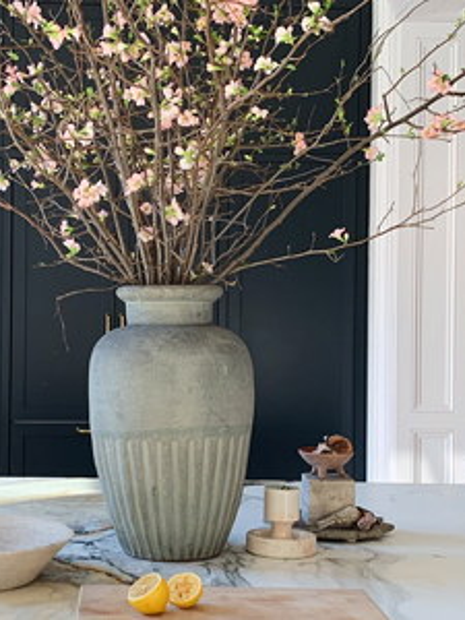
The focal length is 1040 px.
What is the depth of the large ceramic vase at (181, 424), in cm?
135.6
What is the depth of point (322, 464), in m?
1.57
